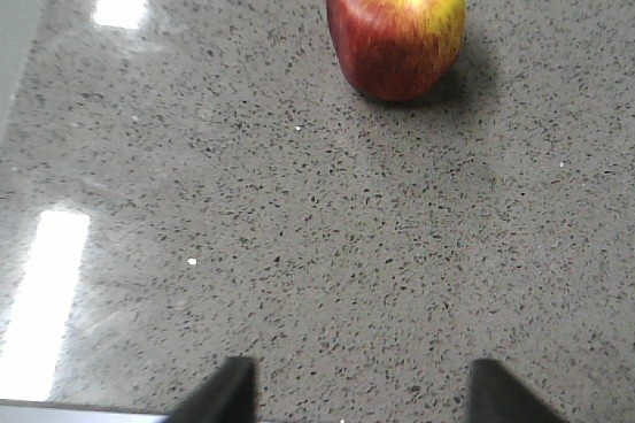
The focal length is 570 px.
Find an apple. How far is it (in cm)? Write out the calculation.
Position in the image: (396, 46)
Edge pixels: (335, 50), (458, 50)
Apparent size = 458 - 335 = 123 px
Physical size ≈ 6.2 cm
Depth = focal length × physical size / apparent size = 570 × 6.2 / 123 = 28.7 cm
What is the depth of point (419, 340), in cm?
27.4
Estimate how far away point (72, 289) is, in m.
0.269
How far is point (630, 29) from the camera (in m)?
0.349
